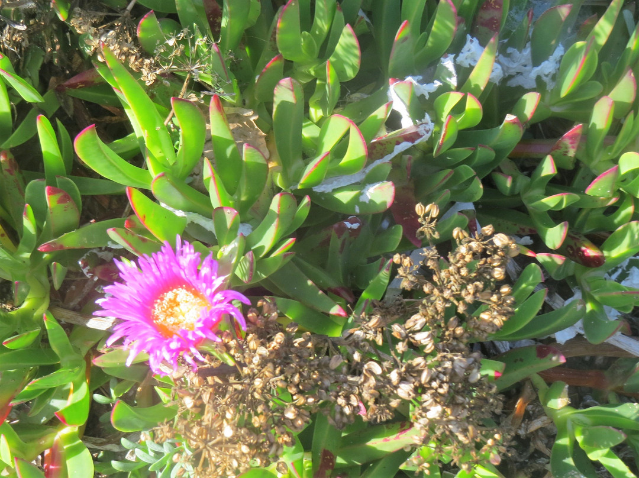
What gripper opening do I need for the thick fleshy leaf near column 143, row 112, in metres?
0.013 m.
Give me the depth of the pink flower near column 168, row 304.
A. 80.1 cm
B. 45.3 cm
B
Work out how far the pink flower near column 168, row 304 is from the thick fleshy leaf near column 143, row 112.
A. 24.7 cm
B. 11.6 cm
B
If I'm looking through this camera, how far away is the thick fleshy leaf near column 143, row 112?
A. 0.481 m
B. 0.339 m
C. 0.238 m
A
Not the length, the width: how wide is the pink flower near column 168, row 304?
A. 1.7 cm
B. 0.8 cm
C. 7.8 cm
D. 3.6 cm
C
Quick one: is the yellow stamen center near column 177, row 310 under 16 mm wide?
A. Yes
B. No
B
